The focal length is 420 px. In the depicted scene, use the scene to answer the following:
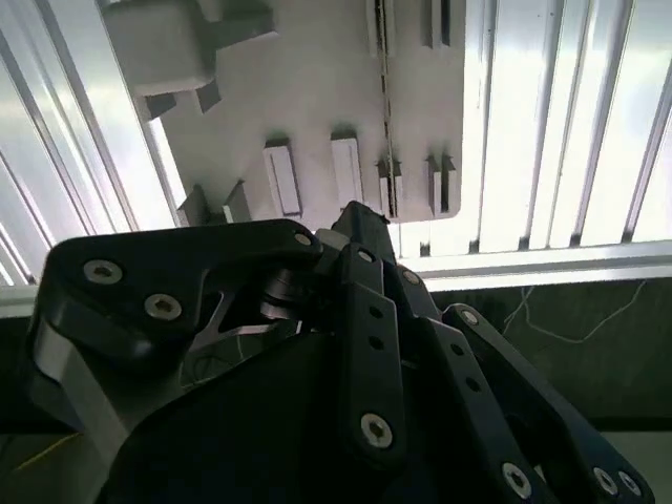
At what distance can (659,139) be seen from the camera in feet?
0.944

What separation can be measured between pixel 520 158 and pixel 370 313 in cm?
25.3

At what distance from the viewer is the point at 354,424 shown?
0.210 ft

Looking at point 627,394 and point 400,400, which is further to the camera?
point 627,394

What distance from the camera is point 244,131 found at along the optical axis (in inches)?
11.44

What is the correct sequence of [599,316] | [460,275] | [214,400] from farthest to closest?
[599,316]
[460,275]
[214,400]

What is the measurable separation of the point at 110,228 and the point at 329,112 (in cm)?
21.1

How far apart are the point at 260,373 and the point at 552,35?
0.284 meters

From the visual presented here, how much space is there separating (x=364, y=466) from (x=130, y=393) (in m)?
0.041

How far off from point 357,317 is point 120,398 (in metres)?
0.047

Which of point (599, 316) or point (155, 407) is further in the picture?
point (599, 316)

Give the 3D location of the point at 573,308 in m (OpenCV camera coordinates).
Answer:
(0.811, 0.201, 1.398)

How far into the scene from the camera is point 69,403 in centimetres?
8.0

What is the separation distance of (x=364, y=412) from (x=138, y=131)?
30.1cm

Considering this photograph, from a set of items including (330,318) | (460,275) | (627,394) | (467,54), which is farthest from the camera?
(627,394)

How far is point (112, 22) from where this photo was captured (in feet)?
0.442

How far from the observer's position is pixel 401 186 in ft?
0.949

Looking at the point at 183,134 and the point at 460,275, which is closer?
the point at 183,134

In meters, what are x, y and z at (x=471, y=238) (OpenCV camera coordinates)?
(0.112, -0.008, 0.340)

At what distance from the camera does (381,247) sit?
5.62 inches

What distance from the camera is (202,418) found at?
0.062 metres

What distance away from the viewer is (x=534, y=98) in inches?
10.96

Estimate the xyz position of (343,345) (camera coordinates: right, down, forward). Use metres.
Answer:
(0.002, 0.019, 0.081)
